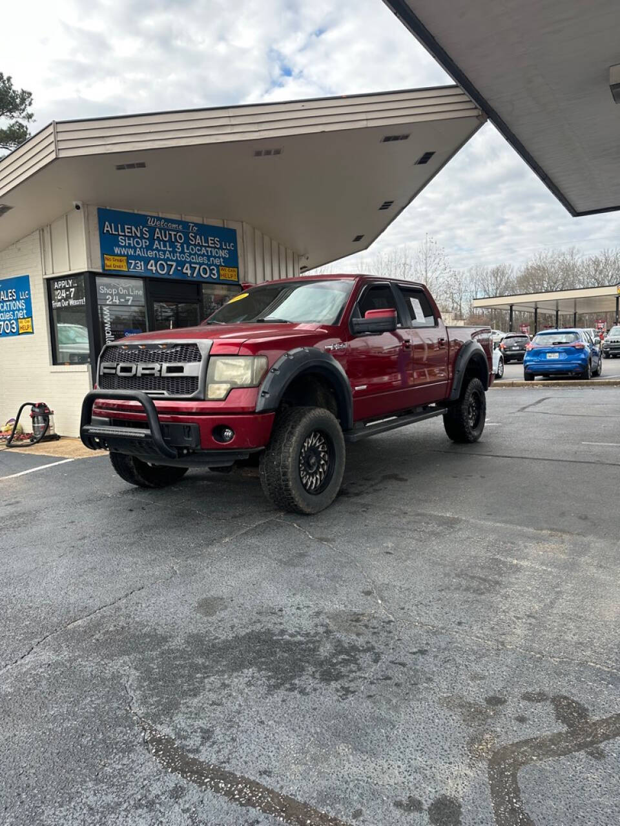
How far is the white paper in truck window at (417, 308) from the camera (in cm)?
675.0
